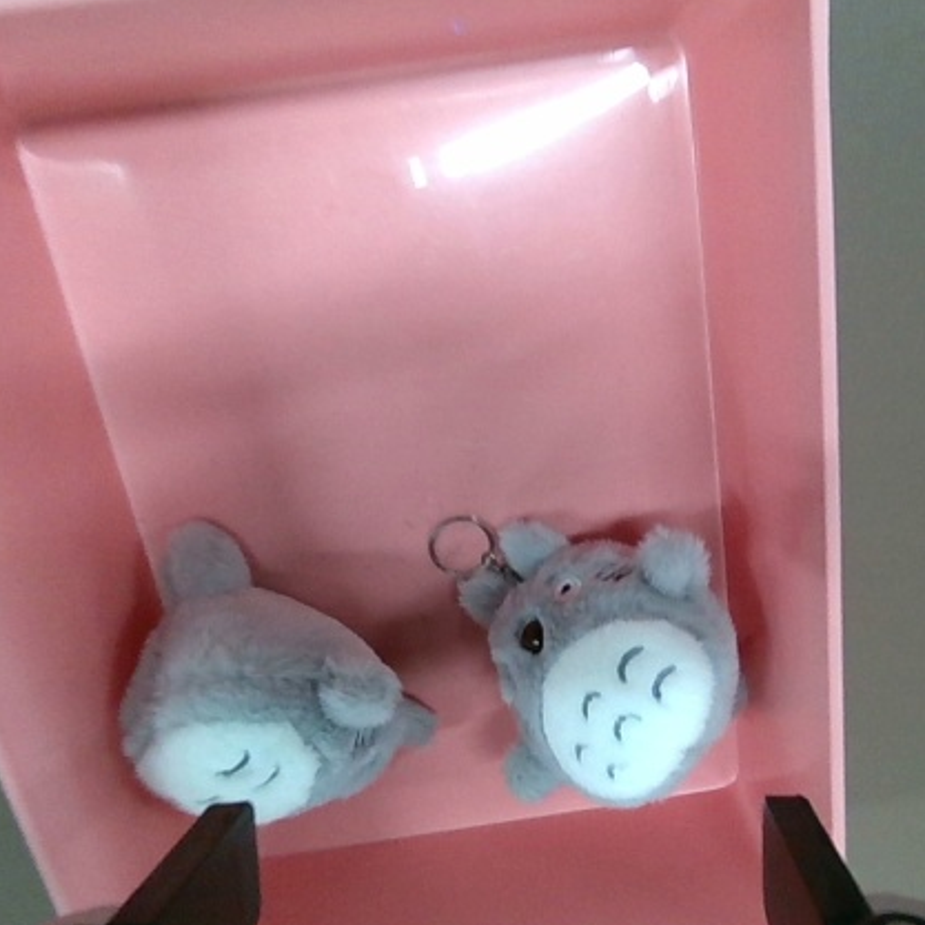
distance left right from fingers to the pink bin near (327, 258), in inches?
Just about 3 inches left.
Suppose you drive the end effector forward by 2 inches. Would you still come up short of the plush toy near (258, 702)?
Yes
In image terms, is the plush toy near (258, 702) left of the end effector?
Yes
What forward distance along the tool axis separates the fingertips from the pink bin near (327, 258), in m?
About 0.14 meters along the axis.
